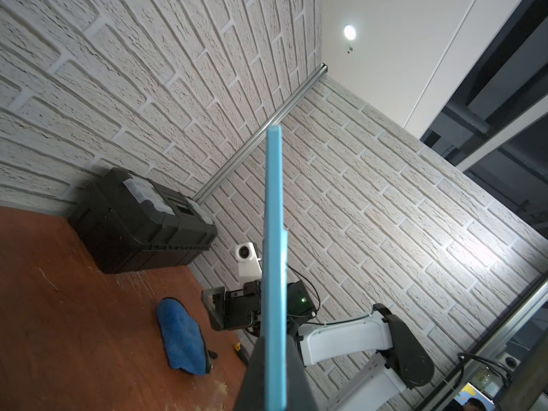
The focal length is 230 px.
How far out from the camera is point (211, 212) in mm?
909

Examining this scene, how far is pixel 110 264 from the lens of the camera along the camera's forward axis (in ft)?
1.692

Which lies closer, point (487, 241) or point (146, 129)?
point (146, 129)

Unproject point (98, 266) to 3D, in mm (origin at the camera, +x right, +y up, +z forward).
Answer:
(-395, -130, 520)

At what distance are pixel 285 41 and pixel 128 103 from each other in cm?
49.5

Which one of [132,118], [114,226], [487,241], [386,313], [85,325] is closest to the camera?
[85,325]

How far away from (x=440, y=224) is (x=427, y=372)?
0.470 m

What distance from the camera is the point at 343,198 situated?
818mm

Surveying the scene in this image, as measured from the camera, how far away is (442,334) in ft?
2.223

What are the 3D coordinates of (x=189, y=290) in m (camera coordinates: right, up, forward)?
(-0.273, -0.259, 0.746)

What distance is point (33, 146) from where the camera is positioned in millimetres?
456

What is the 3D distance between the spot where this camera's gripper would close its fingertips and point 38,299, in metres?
0.488

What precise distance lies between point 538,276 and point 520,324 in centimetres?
15.6

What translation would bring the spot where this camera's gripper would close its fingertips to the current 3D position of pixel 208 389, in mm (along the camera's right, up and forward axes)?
(-148, -334, 416)

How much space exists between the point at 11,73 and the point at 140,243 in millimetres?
333

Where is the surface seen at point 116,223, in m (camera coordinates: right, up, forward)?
(-0.348, -0.037, 0.512)

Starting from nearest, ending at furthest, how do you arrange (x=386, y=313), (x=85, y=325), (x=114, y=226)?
1. (x=85, y=325)
2. (x=386, y=313)
3. (x=114, y=226)

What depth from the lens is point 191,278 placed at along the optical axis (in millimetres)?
807

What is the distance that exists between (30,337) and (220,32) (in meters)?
0.661

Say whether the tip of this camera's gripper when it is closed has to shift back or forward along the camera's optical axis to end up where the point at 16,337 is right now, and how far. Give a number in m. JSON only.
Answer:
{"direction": "forward", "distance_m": 0.224}

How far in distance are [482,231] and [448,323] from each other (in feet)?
0.946

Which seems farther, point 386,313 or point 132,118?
point 132,118

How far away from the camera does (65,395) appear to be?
0.312 meters

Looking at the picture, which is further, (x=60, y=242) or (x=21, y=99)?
(x=60, y=242)

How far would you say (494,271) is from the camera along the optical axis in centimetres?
68.5

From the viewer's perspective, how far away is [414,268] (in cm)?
72.7

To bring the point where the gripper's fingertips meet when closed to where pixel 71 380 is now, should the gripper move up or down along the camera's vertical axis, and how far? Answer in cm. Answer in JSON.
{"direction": "down", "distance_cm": 18.5}
